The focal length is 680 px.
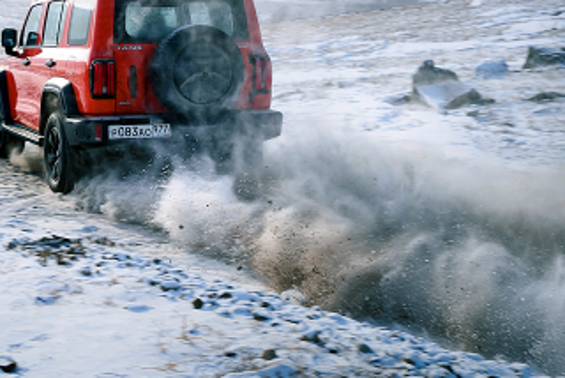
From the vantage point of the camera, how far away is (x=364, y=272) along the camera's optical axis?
4939 millimetres

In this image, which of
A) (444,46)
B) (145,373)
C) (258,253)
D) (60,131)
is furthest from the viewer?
(444,46)

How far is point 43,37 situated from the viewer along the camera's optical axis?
7274mm

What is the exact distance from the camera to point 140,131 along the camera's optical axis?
238 inches

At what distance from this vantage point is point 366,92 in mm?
12491

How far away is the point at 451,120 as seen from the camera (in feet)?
31.8

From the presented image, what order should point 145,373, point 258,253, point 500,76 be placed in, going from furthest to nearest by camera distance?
point 500,76, point 258,253, point 145,373

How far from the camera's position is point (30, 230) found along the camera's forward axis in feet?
17.1

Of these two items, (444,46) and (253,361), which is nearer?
(253,361)

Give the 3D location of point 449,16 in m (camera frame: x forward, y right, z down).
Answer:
(23.74, 5.72, -5.96)

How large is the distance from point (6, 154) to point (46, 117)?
2029mm

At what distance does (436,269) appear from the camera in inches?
197

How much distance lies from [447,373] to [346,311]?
1132mm

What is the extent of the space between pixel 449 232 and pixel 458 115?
4.66 metres

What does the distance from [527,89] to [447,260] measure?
22.7 ft

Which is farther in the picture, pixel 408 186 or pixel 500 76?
pixel 500 76

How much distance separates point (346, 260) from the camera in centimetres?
513

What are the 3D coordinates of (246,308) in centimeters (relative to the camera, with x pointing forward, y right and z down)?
(391, -21, 67)

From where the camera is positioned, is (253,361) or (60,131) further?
(60,131)

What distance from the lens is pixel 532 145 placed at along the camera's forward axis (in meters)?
8.30

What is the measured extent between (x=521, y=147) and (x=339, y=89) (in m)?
5.41

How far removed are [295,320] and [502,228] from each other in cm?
266

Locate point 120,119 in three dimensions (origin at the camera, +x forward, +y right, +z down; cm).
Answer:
(599, -145, -63)
